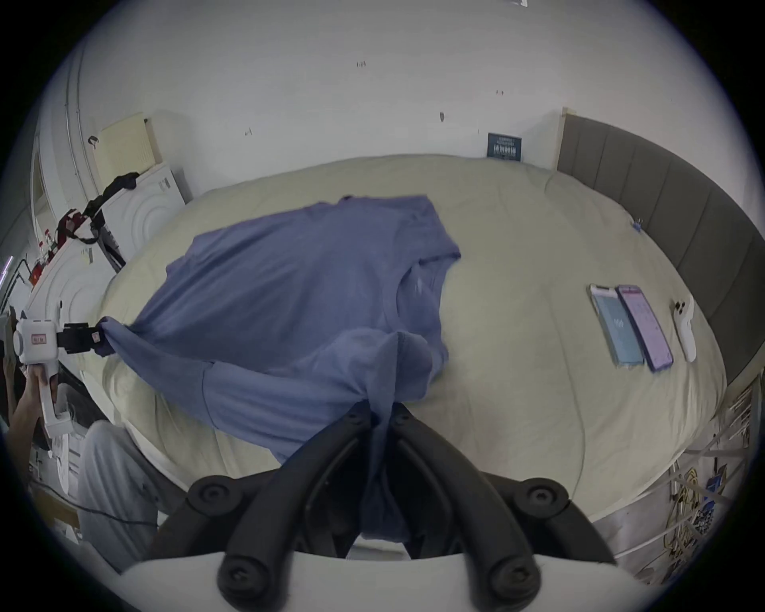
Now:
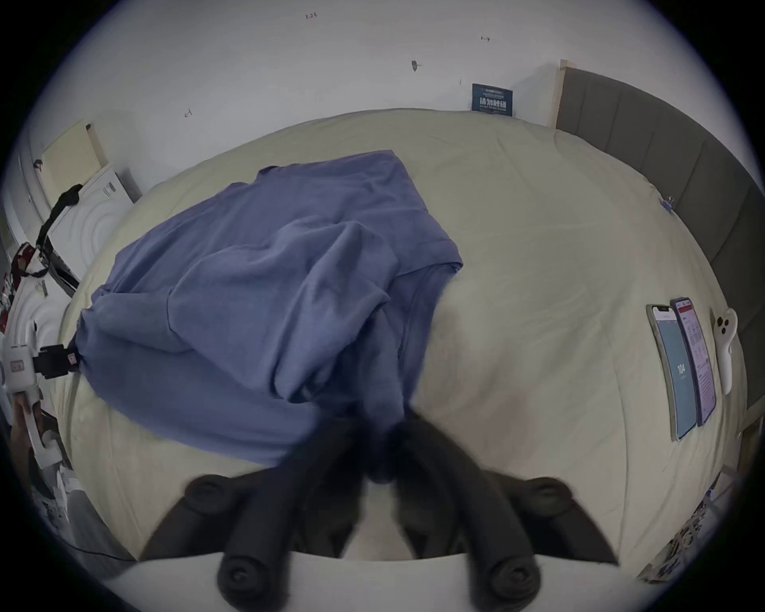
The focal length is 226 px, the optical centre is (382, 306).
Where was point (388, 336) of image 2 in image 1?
[428, 278]
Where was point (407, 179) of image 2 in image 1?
[436, 214]
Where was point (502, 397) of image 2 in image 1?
[480, 307]
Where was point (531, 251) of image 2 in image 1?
[502, 253]
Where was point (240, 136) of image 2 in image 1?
[295, 161]
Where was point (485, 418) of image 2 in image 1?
[472, 313]
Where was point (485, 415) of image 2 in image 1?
[471, 312]
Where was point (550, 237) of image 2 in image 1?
[516, 246]
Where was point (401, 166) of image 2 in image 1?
[432, 206]
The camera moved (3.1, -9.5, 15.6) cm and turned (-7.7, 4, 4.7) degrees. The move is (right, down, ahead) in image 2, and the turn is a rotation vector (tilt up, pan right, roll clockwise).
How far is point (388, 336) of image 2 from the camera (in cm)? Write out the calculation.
Match in image 1: (428, 278)
Lens distortion: small
Without the rotation = (428, 278) rotated by (7.7, -4, -4.7) degrees = (409, 244)
Parallax in y = 244 - 336 = -92 px
Pixels from centre = 244 - 306 = -62 px
Depth = (focal length × move down - pixels from centre × move ahead) / parallax = (226 × (-9.5) - (-62) × 15.6) / (-92) = (-2147 - (-967.2)) / (-92) = -1179.8 / (-92) = 12.8 cm
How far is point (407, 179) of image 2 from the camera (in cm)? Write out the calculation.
Match in image 1: (436, 214)
Lens distortion: too large to triangulate
Estimated depth ≈ 21.2 cm
